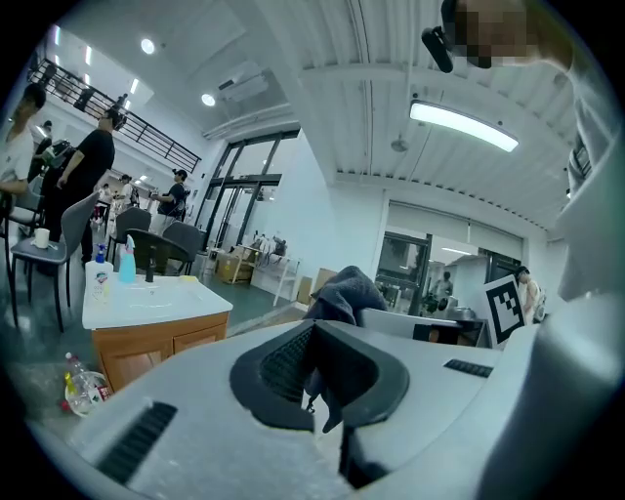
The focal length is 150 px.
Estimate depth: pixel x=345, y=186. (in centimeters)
Close to 283.9 cm.
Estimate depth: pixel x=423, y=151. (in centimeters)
Close to 159.1 cm.
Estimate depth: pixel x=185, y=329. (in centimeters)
Close to 43.4 cm.
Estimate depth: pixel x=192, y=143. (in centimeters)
Close to 427.3 cm.
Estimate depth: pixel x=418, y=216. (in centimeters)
Close to 252.2 cm.
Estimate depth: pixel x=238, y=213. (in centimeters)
Close to 404.8 cm.
